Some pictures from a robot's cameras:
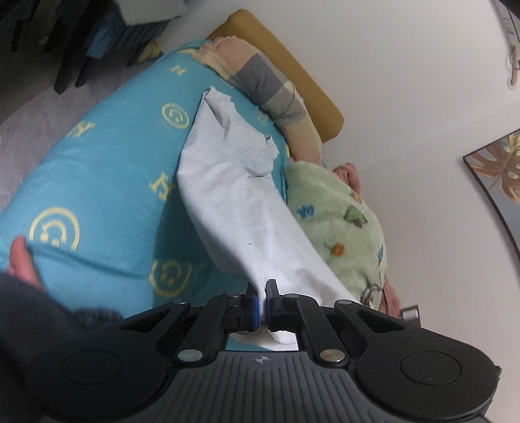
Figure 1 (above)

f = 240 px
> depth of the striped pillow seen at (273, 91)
Approx. 30.7 inches.
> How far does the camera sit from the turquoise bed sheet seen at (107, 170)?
Approx. 12.4 inches.
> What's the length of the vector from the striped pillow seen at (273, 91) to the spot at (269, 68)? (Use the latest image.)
Approx. 4.1 inches.
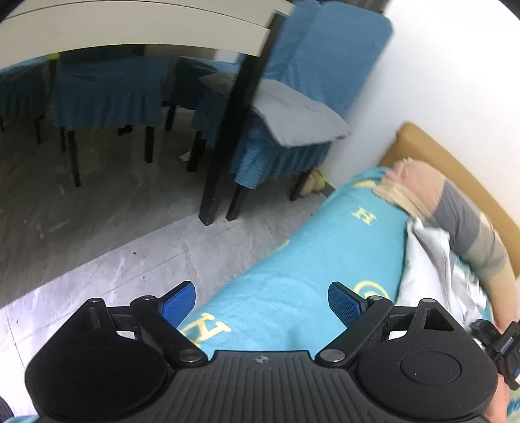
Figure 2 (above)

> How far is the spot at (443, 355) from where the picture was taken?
Approx. 1.9 inches.
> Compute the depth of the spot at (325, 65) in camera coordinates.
Approx. 29.7 inches.
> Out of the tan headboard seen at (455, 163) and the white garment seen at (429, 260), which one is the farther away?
The tan headboard.
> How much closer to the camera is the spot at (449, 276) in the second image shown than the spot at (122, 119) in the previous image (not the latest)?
2.2 inches.
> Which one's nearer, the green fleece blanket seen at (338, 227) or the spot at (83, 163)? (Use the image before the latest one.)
The spot at (83, 163).
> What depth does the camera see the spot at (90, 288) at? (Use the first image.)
Approx. 9.6 inches.
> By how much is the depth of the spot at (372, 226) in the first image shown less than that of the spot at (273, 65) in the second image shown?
9.7 inches.
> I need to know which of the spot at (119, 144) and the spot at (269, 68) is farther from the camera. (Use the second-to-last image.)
The spot at (269, 68).
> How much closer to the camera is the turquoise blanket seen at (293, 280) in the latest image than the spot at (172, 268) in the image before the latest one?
2.3 inches.
